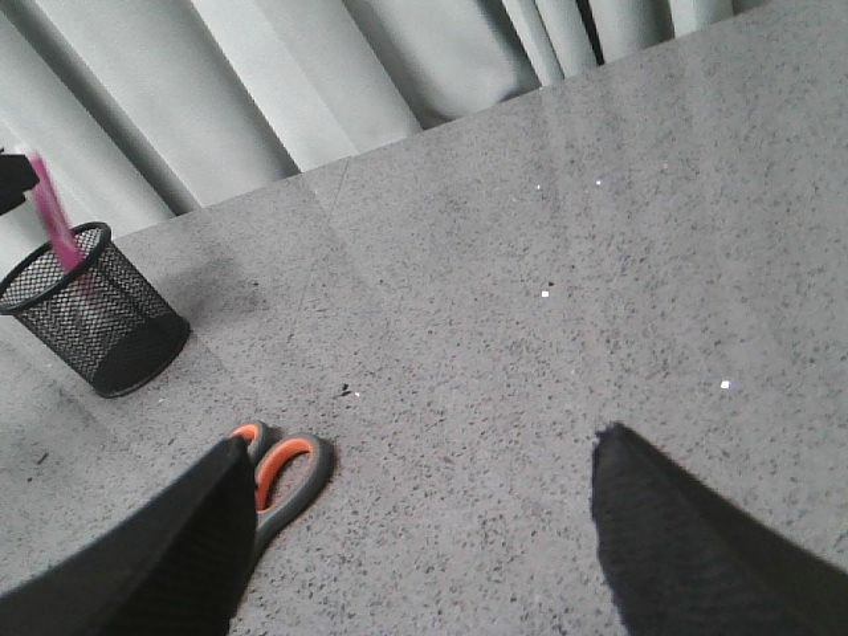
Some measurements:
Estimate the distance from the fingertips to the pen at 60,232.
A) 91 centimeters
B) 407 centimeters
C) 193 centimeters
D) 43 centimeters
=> D
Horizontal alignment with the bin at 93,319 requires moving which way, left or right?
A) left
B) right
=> A
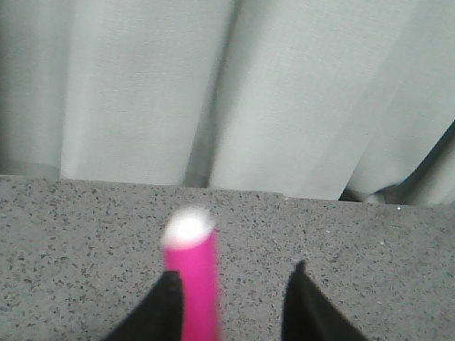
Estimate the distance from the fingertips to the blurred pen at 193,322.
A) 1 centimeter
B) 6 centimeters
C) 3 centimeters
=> C
